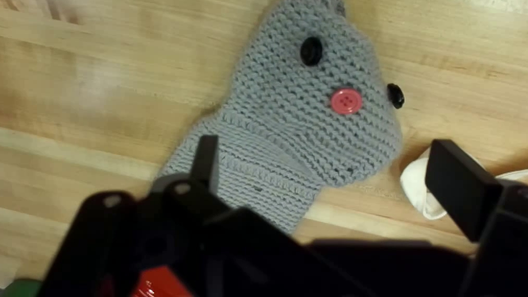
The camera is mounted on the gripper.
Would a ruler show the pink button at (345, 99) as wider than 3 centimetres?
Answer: No.
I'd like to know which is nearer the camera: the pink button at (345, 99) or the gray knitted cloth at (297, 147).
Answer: The pink button.
